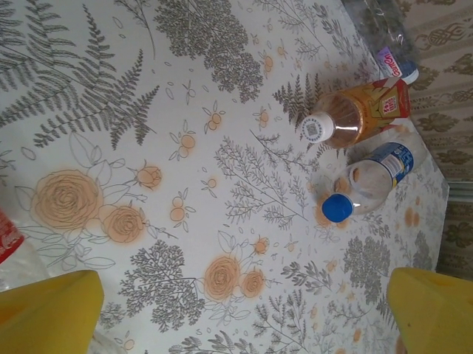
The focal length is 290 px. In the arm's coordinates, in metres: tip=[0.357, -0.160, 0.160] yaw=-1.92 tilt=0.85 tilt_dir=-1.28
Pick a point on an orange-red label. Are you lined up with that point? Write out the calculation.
Orange-red label: pixel (12, 239)
Spot straight below the gripper: (106, 230)
Offset right in the image ≈ -0.055 m
Offset up in the image ≈ 0.008 m (measured parallel to the ground, though from here the point appears below the landing spot)
Image right, in the arm's axes = (cos(yaw), sin(yaw)) = (cos(-1.92), sin(-1.92)) = (-0.342, -0.940)
Image up, in the arm's axes = (-sin(yaw), cos(yaw)) = (0.940, -0.342)
Move = offset right × image right + offset up × image up = -0.055 × (-0.342, -0.940) + 0.008 × (0.940, -0.342) = (0.026, 0.049) m
Target = tip + move = (0.357, -0.160) + (0.026, 0.049) = (0.383, -0.111) m
Length of the move = √(0.026² + 0.049²) = 0.055 m
Lined up (within 0.02 m)? 0.055 ≥ 0.02, so no
